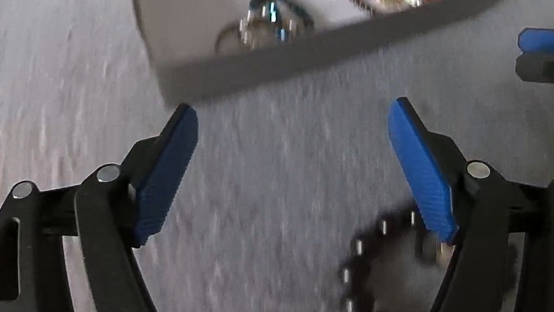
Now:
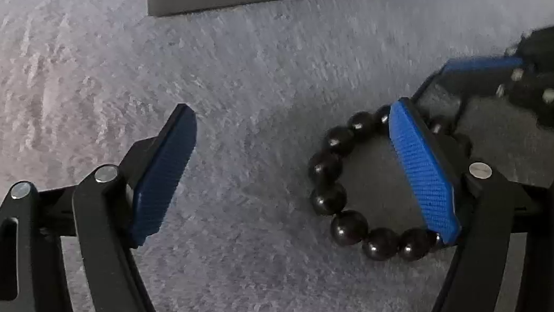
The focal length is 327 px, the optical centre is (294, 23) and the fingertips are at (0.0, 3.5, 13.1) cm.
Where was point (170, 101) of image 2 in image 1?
[196, 208]
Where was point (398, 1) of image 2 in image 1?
[431, 53]
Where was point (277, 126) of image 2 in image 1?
[307, 230]
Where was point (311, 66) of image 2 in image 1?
[341, 156]
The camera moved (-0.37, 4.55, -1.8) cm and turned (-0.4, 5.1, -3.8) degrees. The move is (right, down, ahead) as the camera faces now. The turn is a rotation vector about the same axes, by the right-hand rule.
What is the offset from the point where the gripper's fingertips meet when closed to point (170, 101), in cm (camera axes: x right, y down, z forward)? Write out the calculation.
Match in image 1: (196, 208)
Lens distortion: too large to triangulate
Depth ~ 14.3 cm
Right of the camera ~ -5.8 cm
Down from the camera ~ 3.7 cm
Offset = (right, down, depth) - fingertips = (-5.8, 3.7, 14.3) - (0.0, 3.5, 13.1) = (-5.8, 0.2, 1.2) cm
Between the fingers? no
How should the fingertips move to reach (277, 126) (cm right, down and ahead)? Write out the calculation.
Match in image 1: (307, 230)
Lens distortion: too large to triangulate
Depth ~ 14.6 cm
Right of the camera = (x - centre x) * depth / focal length = (277 - 294) * 14.6 / 327 = -0.8 cm
Down from the camera = (y - centre y) * depth / focal length = (126 - 23) * 14.6 / 327 = 4.6 cm
Offset = (right, down, depth) - fingertips = (-0.8, 4.6, 14.6) - (0.0, 3.5, 13.1) = (-0.8, 1.1, 1.5) cm
Between the fingers? maybe
